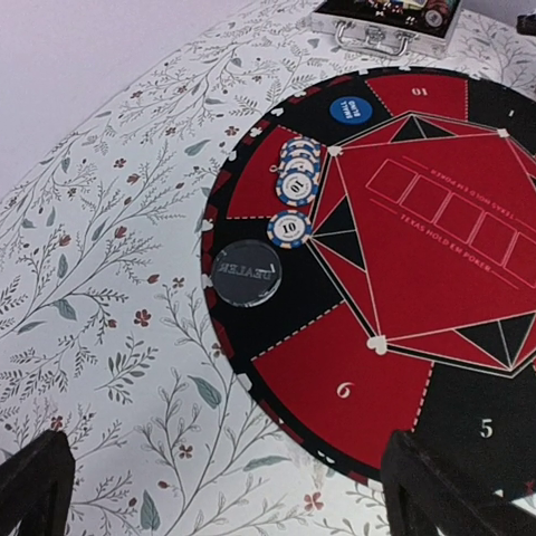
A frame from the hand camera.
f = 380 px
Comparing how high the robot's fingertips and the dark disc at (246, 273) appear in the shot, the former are lower.
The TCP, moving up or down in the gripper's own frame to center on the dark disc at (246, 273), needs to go 6 cm down.
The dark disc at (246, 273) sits 23 cm from the gripper's fingertips.
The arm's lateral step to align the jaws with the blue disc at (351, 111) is 14 cm right.
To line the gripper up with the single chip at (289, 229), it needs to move 6 cm right.
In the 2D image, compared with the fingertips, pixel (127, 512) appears lower.
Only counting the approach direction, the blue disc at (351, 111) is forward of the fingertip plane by 36 cm.
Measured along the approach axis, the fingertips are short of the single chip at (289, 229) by 25 cm.
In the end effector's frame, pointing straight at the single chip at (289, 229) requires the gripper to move down.
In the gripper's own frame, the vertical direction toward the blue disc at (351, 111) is up.
